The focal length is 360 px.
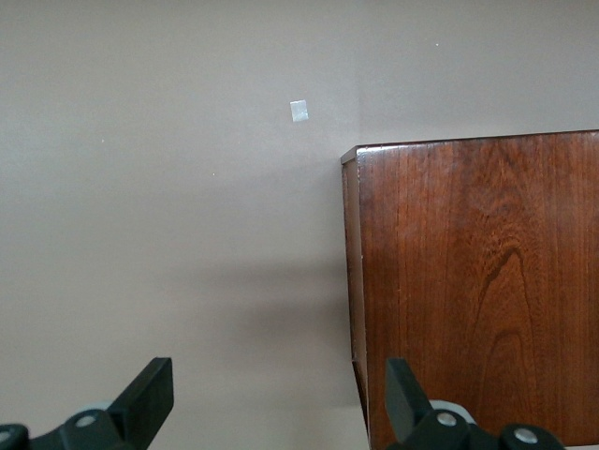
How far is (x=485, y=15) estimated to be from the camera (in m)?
0.531

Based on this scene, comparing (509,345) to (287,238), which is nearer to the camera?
(509,345)

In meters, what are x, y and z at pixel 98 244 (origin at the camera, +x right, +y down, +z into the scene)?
(-0.335, 0.025, 0.593)

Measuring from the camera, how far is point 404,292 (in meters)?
0.376

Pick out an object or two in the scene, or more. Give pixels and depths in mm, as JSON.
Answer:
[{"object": "box", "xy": [477, 281], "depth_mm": 374}]

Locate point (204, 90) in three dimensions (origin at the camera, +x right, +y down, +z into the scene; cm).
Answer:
(-15.0, -21.3, 55.5)

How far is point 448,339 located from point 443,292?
53 mm

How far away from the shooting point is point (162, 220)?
1.919 ft

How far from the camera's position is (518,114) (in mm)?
550

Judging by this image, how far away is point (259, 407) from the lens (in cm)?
62.6

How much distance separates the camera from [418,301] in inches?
14.86

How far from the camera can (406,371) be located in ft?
0.432

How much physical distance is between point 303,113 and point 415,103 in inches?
6.72

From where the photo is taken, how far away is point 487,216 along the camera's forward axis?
365mm

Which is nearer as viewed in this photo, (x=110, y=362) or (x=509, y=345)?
(x=509, y=345)

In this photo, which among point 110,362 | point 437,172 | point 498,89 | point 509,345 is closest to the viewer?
point 437,172

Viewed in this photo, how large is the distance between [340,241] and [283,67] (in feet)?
0.925

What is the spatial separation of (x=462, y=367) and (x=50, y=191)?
0.648 metres
